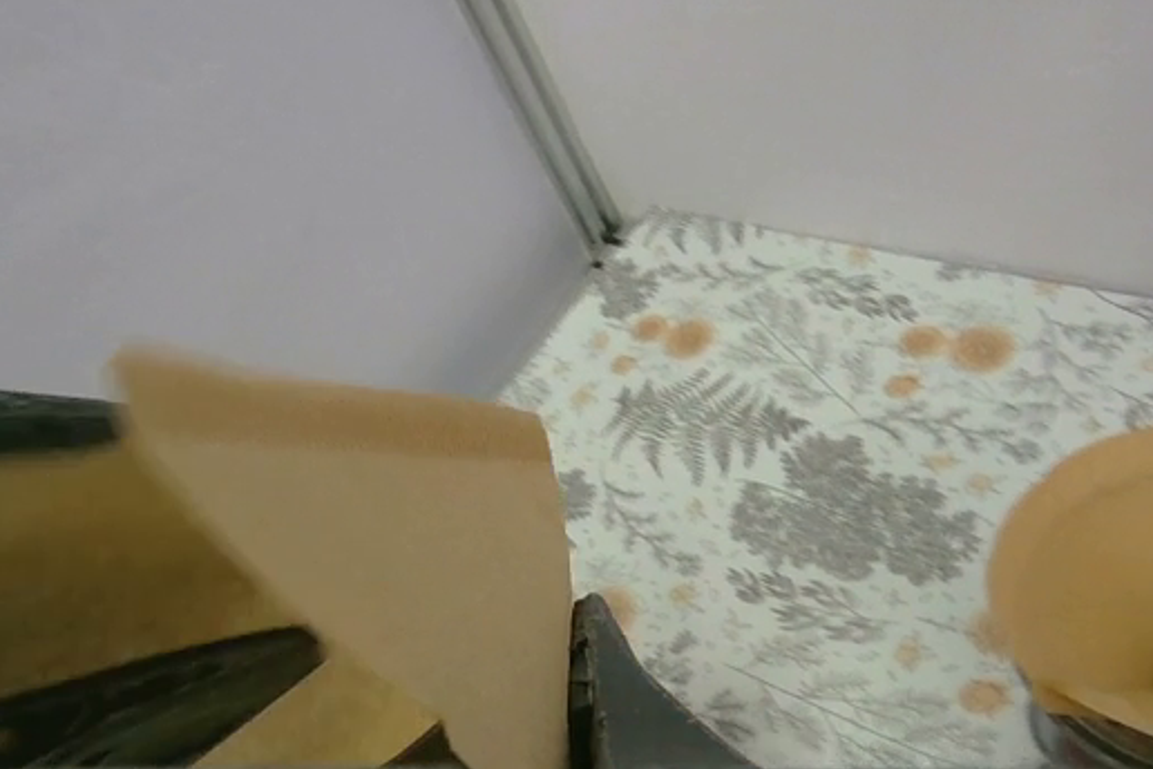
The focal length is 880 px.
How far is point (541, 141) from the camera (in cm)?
75.9
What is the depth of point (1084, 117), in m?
0.482
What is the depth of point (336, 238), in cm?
65.9
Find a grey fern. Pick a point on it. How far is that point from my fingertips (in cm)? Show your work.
Where the fingertips would meet: at (569, 616), depth ≈ 14.9 cm
Grey fern: at (702, 419), depth ≈ 64.3 cm
Forward = object depth − fingertip depth = 64.3 − 14.9 = 49.4 cm
Right of the fingertips ≈ 9.1 cm
Down from the fingertips ≈ -8.6 cm
Total distance = √(forward² + right² + down²) = √(49.4² + 9.1² + (-8.6)²) = 51.0 cm
